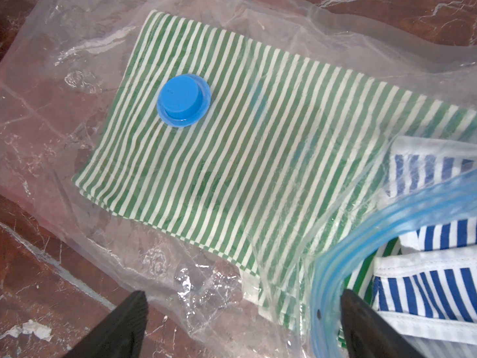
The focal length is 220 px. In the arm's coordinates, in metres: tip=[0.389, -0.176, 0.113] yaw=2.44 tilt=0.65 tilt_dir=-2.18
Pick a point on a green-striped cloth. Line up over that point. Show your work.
Green-striped cloth: pixel (234, 182)
Where the gripper would land: (248, 260)
Gap right in the image ≈ -0.012 m
Gap up in the image ≈ 0.064 m
Image right, in the arm's axes = (cos(yaw), sin(yaw)) = (cos(2.44), sin(2.44)) = (-0.764, 0.645)
Image up, in the arm's axes = (-sin(yaw), cos(yaw)) = (-0.645, -0.764)
Move = gap right × image right + gap up × image up = -0.012 × (-0.764, 0.645) + 0.064 × (-0.645, -0.764) = (-0.032, -0.057) m
New position = tip + move = (0.389, -0.176) + (-0.032, -0.057) = (0.357, -0.233) m
Distance to move = √((-0.032)² + (-0.057)²) = 0.065 m
Lined up before the move (within 0.02 m)? 0.065 ≥ 0.02, so no
